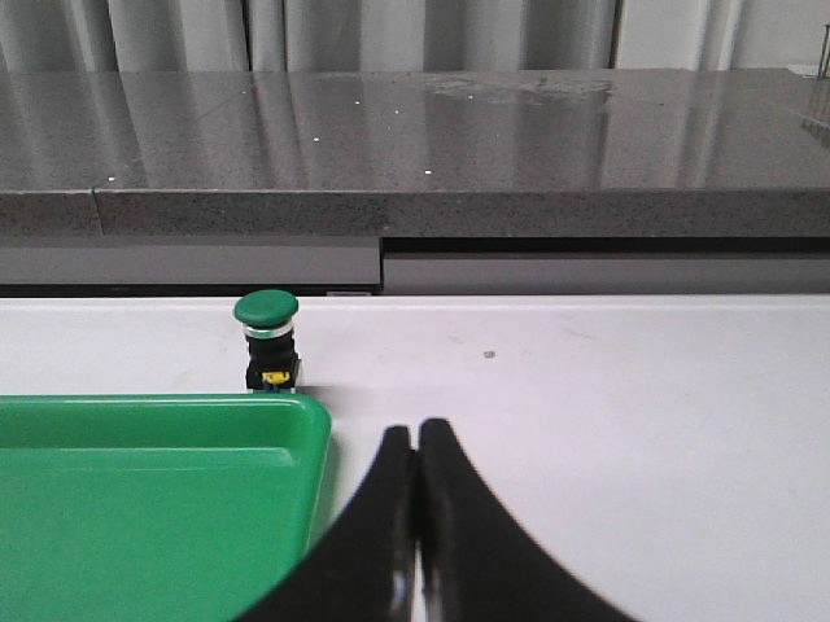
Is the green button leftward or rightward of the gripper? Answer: left
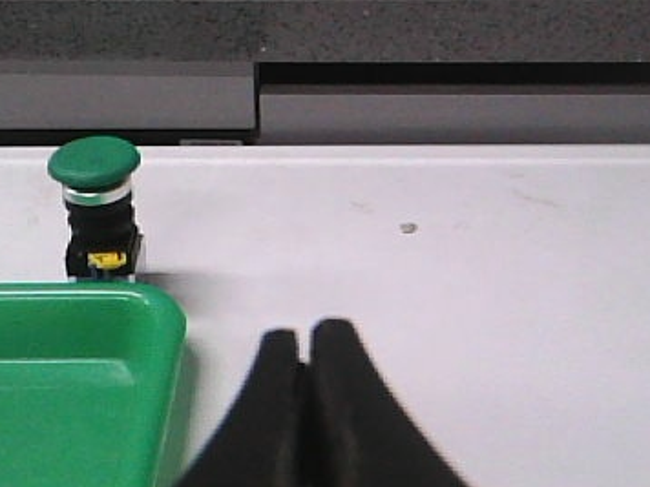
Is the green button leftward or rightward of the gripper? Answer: left
